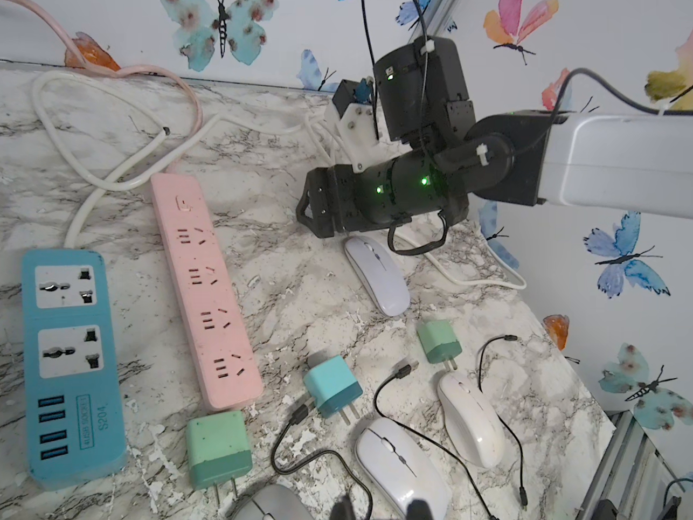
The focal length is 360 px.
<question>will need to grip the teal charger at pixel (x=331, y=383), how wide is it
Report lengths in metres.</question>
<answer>~0.043 metres</answer>
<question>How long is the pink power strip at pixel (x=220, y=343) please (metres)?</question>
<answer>~0.229 metres</answer>
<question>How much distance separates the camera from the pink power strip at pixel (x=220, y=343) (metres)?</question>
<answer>~0.309 metres</answer>
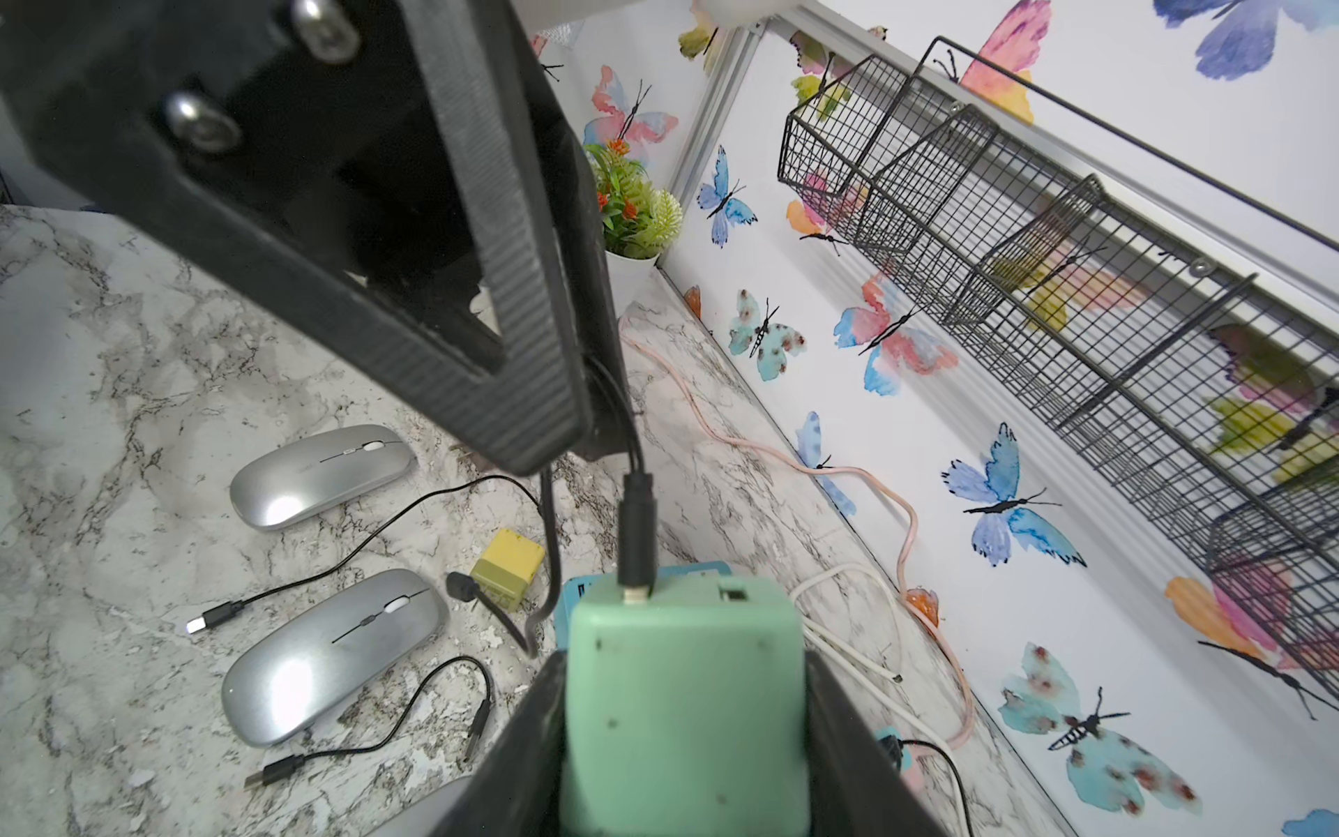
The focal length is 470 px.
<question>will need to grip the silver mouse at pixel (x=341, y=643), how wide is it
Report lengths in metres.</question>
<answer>~0.054 metres</answer>
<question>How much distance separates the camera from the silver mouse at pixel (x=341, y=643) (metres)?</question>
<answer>~0.281 metres</answer>
